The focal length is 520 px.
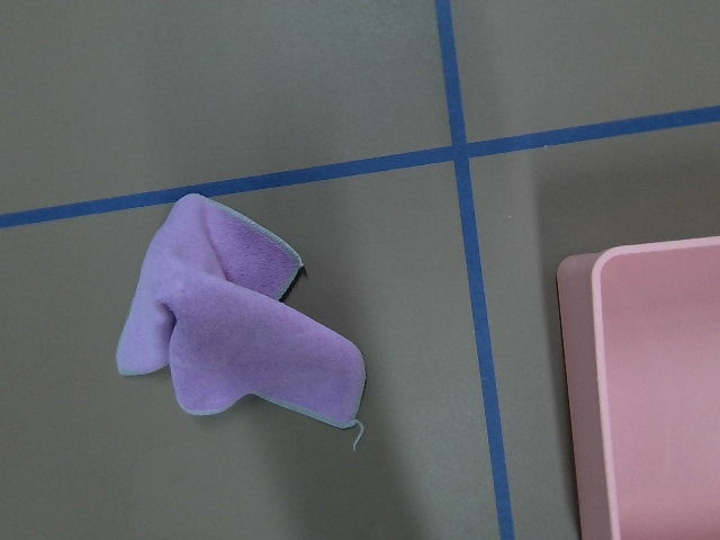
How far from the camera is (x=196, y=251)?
1.058ft

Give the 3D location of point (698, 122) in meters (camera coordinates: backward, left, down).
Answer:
(-0.341, -0.222, -0.096)

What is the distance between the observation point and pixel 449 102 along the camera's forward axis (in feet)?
1.17

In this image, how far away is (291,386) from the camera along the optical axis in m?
0.36

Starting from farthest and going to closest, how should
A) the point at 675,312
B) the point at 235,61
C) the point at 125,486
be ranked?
1. the point at 125,486
2. the point at 235,61
3. the point at 675,312

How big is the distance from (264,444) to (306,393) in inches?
2.26

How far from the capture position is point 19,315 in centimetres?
39.9

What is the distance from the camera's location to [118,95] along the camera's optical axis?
38.1 cm

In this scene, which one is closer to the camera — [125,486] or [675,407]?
[675,407]

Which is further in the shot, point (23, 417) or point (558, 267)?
point (23, 417)

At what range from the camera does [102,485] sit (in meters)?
0.40

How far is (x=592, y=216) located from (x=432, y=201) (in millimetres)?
107

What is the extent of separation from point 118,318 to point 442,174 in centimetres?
26.2

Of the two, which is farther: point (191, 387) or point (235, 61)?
point (235, 61)

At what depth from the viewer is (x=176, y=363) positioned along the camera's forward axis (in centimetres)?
33.0

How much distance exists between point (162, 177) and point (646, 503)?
41.1cm

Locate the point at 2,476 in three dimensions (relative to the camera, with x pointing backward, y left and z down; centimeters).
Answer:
(-40.7, 28.3, 16.4)

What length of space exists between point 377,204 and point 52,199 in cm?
24.5

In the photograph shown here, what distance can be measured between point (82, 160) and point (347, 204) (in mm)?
201

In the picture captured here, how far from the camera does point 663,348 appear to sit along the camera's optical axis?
0.35 m

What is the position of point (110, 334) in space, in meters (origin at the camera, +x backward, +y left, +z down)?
(-0.392, 0.189, 0.050)

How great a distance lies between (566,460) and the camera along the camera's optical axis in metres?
0.36

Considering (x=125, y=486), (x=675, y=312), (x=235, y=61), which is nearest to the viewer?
(x=675, y=312)
